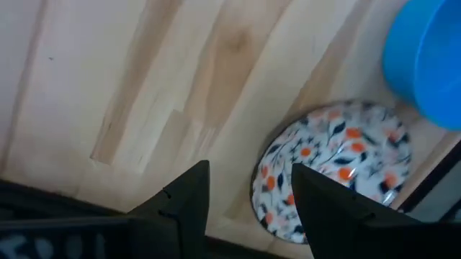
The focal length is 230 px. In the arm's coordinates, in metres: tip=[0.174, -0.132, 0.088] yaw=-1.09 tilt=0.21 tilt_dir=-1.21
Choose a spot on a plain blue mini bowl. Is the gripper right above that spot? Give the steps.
Plain blue mini bowl: at (433, 79)
Going straight down, the gripper lands at: (223, 116)
Error right in the image ≈ 0.163 m
Error up in the image ≈ 0.030 m
Image right, in the arm's axes = (cos(yaw), sin(yaw)) = (cos(-1.09), sin(-1.09)) = (0.462, -0.887)
Image up, in the arm's axes = (-sin(yaw), cos(yaw)) = (0.887, 0.462)
Move = error right × image right + error up × image up = 0.163 × (0.462, -0.887) + 0.030 × (0.887, 0.462) = (0.102, -0.131) m
Target = tip + move = (0.174, -0.132) + (0.102, -0.131) = (0.276, -0.263) m
Length of the move = √(0.102² + (-0.131)²) = 0.166 m
Lined up (within 0.02 m)? 0.166 ≥ 0.02, so no
